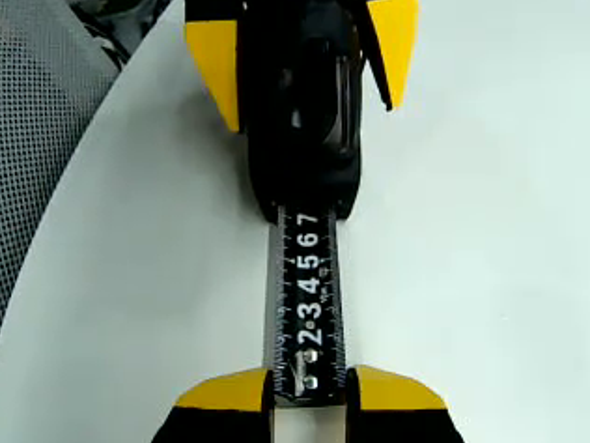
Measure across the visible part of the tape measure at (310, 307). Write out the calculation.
Real span ≈ 2.3 cm
Opposite edges: (275, 307), (340, 307)
Span in the image = 340 - 275 = 65 px
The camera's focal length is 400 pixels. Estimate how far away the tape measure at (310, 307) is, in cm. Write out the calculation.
Distance = focal length * real span / span in the image = 400 * 2.3 / 65 = 14.2 cm
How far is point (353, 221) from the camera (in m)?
0.173
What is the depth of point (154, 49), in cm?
29.1
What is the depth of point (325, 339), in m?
0.124
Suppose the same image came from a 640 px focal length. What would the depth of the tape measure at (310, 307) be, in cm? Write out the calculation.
Distance = focal length * real span / span in the image = 640 * 2.3 / 65 = 22.6 cm
